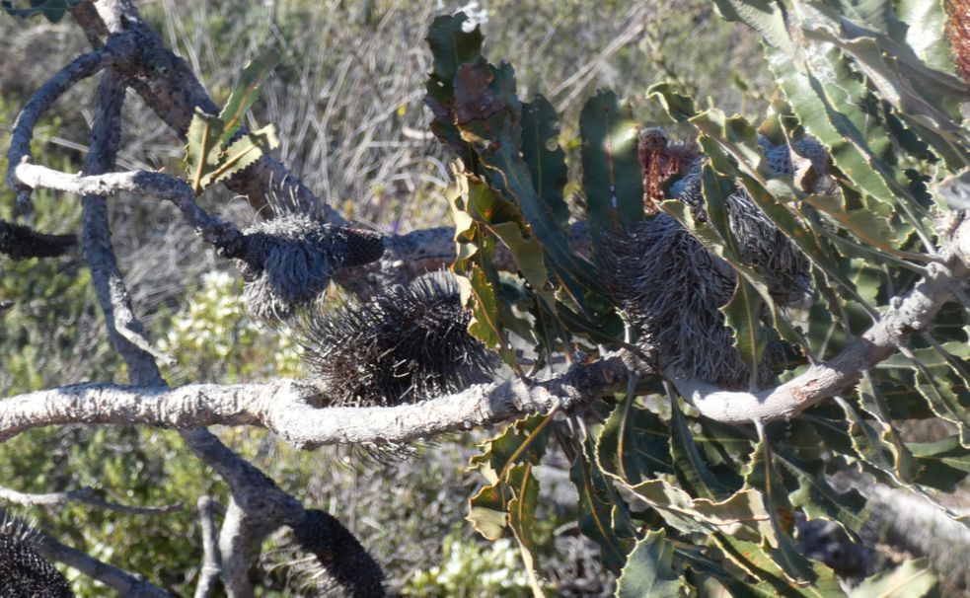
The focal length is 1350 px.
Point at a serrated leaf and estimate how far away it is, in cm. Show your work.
Pixel: (508, 164)
Edges: (465, 63), (579, 300)
Span in the image = sqrt((579 - 465)^2 + (300 - 63)^2) = 263 px
Physical span ≈ 14.6 cm
Distance from the camera = focal length * physical span / span in the image = 1350 * 14.6 / 263 = 74.9 cm
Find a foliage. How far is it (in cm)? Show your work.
Pixel: (224, 129)
Edges: (195, 193), (274, 52)
Span in the image = sqrt((274 - 195)^2 + (193 - 52)^2) = 162 px
Physical span ≈ 9.7 cm
Distance from the camera = focal length * physical span / span in the image = 1350 * 9.7 / 162 = 80.8 cm
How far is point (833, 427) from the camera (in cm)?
80.7
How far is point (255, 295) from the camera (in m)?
0.780
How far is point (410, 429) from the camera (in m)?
0.710
